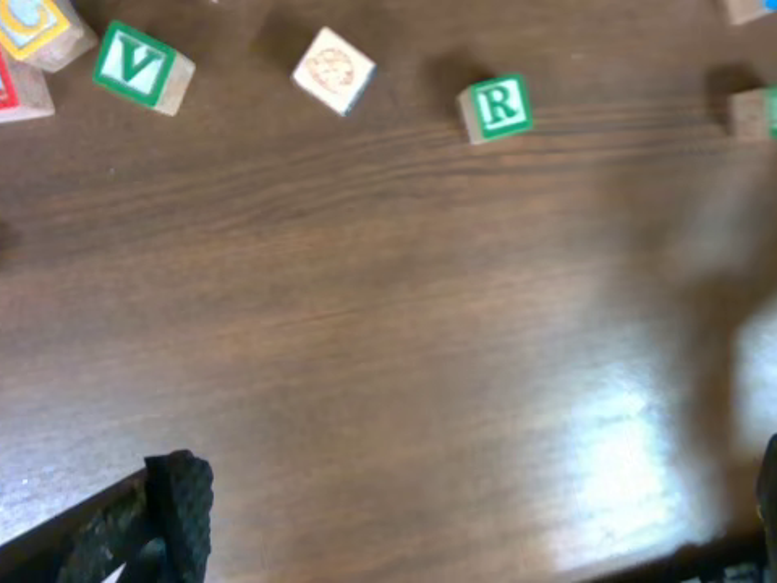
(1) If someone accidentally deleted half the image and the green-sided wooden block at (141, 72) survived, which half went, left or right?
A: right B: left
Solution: A: right
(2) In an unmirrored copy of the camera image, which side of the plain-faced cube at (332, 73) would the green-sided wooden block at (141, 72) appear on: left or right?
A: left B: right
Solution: A: left
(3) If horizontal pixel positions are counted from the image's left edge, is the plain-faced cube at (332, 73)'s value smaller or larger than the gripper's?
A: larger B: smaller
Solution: B: smaller
